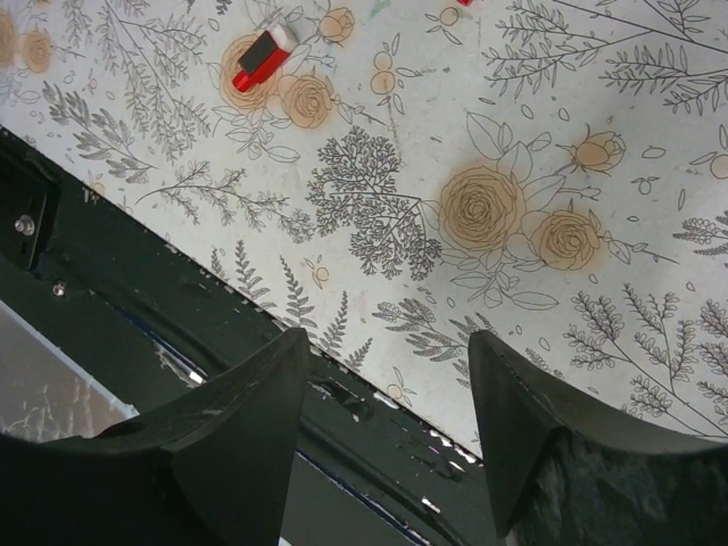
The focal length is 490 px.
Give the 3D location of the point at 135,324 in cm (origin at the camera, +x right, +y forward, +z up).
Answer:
(-14.9, 33.0, -3.4)

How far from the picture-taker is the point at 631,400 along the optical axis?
209 millimetres

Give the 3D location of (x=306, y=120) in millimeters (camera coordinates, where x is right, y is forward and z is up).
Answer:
(-30, 260, 80)

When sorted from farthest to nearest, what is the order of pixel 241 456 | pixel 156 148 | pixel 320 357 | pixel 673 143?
pixel 156 148 → pixel 320 357 → pixel 673 143 → pixel 241 456

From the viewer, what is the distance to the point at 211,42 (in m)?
0.279

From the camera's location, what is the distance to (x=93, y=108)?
0.324 meters

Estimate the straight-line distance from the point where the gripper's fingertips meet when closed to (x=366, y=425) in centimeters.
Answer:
13.4

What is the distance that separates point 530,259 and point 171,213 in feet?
0.704

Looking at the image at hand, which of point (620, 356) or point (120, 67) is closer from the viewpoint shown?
point (620, 356)

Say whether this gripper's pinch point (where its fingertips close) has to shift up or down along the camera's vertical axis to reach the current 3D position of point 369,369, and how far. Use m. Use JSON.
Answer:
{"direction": "down", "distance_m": 0.031}

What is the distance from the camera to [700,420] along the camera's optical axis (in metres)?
0.198

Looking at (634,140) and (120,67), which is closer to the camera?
(634,140)

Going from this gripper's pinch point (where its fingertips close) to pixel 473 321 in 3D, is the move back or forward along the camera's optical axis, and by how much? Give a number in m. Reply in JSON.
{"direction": "forward", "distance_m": 0.086}

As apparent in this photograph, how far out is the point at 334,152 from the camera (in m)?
0.255

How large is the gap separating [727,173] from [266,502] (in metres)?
0.201

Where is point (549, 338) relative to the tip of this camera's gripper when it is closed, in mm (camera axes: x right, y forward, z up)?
(78, 72, -10)

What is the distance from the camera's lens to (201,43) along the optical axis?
0.925 feet

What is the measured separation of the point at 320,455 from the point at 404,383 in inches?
2.81

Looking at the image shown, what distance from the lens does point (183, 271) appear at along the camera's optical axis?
1.012 ft

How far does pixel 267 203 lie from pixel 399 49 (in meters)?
0.106

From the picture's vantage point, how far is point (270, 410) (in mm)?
107

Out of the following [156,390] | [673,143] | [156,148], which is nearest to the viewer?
[673,143]

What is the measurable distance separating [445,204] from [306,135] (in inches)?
3.29

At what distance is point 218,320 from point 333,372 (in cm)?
8.1

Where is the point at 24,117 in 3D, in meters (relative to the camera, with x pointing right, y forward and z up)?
(-0.236, 0.354, 0.108)

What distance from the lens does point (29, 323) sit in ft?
1.240

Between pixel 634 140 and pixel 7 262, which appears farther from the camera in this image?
pixel 7 262
